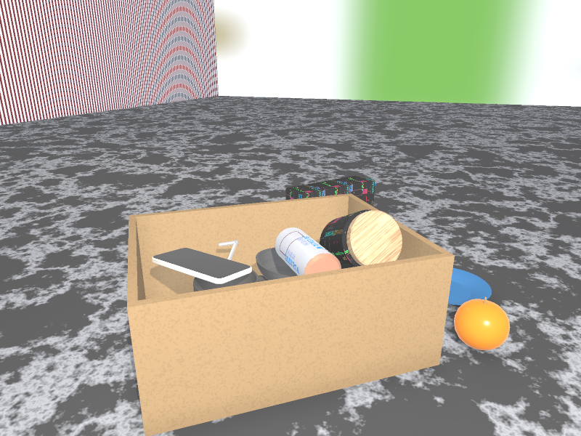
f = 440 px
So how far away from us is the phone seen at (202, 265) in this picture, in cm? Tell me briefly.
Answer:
It's about 62.4 centimeters away.
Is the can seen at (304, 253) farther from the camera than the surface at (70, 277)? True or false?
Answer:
False.
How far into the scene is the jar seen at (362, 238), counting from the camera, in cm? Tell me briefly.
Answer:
Around 59.2 centimeters.
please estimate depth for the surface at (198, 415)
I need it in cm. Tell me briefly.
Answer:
It's 51.7 centimeters away.
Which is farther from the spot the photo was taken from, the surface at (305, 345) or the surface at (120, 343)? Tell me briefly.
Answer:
That would be the surface at (120, 343).
